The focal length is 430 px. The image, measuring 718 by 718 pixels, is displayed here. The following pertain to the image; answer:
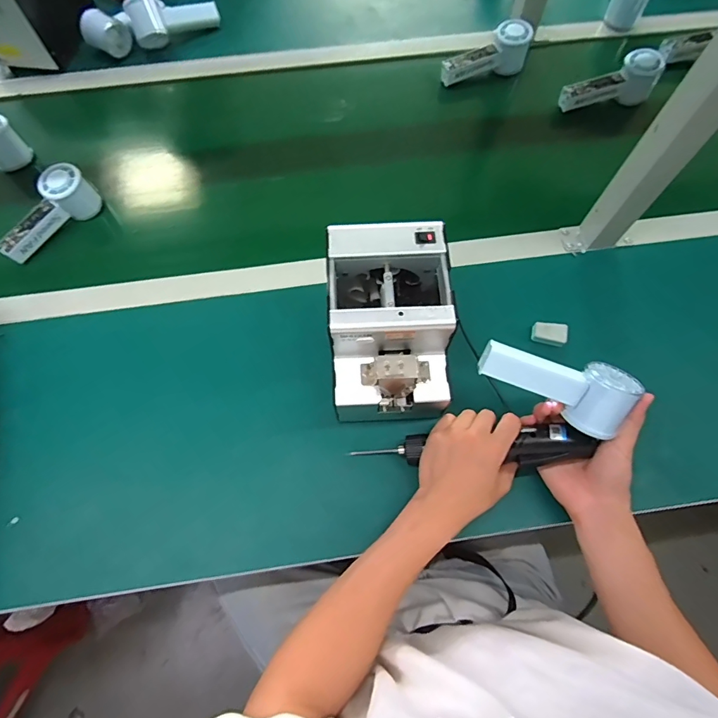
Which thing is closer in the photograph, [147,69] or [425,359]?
[425,359]

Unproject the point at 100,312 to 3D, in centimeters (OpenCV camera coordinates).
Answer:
(-35.5, -6.4, 59.6)

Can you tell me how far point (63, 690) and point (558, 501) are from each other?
121.4cm

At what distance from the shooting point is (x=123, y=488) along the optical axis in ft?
1.75

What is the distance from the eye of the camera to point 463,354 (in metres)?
0.55

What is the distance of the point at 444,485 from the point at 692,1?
1.30 metres

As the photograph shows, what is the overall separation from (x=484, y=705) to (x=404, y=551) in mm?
161

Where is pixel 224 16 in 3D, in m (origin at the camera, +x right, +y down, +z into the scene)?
(-0.245, -0.623, 0.788)

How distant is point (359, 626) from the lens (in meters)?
0.41

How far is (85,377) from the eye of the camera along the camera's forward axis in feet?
1.88

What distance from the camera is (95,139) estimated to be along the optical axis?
917 mm

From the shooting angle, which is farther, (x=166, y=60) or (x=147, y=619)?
(x=147, y=619)

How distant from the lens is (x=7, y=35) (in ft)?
2.31

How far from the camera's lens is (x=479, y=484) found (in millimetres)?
450

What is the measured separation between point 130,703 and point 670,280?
1461 millimetres

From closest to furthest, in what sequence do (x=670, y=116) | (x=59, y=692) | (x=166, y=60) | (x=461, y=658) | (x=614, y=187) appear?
(x=461, y=658) → (x=670, y=116) → (x=614, y=187) → (x=166, y=60) → (x=59, y=692)

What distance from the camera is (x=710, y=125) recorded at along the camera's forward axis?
42.4cm

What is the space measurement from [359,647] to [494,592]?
244 mm

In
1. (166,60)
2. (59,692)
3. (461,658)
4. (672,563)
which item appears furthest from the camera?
(672,563)

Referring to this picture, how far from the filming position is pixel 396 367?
1.451 feet

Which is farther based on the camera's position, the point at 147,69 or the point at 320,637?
the point at 147,69

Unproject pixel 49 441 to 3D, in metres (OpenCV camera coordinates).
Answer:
(-0.383, 0.102, 0.535)

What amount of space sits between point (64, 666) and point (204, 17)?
55.58 inches
